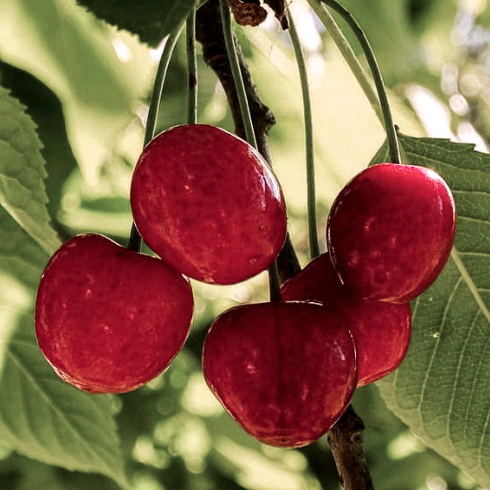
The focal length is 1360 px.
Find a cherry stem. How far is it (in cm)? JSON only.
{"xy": [307, 138], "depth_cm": 22.4}
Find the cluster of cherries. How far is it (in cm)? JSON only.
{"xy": [235, 245], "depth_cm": 18.2}
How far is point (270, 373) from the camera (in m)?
0.187
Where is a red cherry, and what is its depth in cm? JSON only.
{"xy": [208, 204], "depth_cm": 18.1}
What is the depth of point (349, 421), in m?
0.197
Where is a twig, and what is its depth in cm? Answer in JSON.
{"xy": [288, 257], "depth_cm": 21.4}
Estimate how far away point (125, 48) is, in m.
0.280
